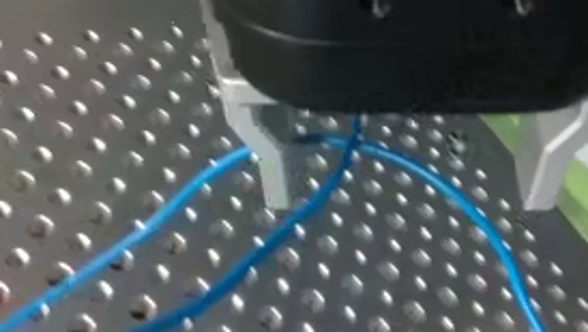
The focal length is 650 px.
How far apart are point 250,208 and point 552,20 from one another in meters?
0.202

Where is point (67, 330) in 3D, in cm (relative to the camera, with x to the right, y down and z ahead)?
(-7.1, 5.2, 21.6)

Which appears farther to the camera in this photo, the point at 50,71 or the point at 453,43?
the point at 50,71

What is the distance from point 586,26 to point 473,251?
0.233 meters

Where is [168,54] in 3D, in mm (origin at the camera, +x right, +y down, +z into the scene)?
(-58, -52, 312)

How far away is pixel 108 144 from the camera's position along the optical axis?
26.7cm

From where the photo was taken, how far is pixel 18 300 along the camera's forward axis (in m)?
0.216

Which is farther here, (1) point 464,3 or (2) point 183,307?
(2) point 183,307

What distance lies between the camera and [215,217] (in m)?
0.262

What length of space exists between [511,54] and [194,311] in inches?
6.94

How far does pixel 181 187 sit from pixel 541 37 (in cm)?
20.2

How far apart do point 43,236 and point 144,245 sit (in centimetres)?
3.3

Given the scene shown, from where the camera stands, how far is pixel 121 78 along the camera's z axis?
29.2 cm

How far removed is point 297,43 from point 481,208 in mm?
257

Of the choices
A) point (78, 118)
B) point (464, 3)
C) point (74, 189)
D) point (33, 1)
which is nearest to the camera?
point (464, 3)

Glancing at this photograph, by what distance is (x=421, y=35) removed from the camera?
8.1 centimetres

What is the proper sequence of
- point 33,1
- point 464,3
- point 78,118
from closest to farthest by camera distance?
1. point 464,3
2. point 78,118
3. point 33,1

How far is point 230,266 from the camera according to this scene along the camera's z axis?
0.821 feet

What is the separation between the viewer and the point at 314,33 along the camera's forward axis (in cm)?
8.2

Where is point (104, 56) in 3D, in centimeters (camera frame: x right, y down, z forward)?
(-8.3, -4.8, 29.6)

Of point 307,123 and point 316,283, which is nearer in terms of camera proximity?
point 316,283

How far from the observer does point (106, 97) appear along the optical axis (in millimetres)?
282

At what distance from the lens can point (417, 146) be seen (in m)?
0.335
